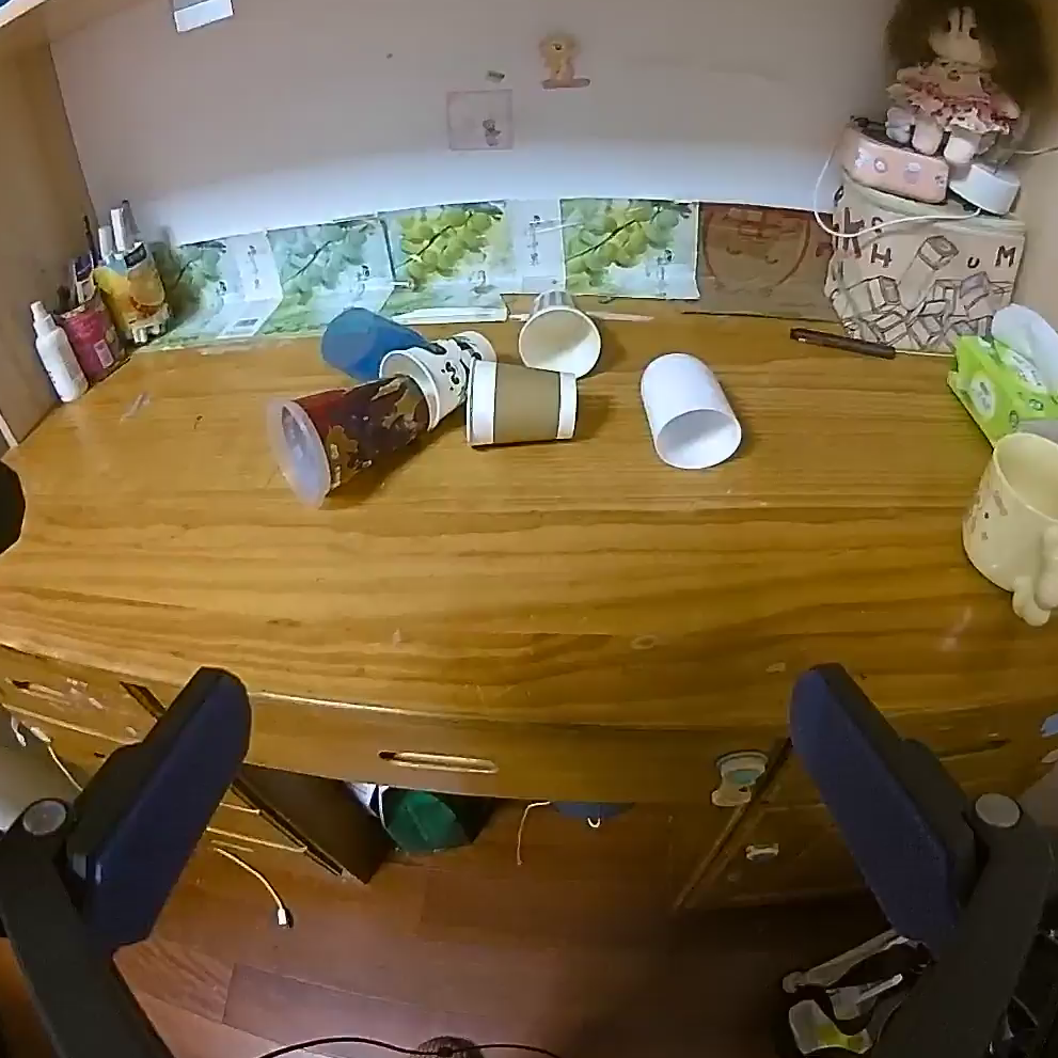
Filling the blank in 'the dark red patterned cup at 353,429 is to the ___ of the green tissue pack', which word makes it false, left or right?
right
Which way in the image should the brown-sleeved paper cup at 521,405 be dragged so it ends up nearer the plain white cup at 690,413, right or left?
right
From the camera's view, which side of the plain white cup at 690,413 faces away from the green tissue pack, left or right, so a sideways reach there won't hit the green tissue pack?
left
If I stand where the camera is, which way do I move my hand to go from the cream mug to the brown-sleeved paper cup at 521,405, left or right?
left
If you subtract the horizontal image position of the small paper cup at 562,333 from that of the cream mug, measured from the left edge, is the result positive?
yes
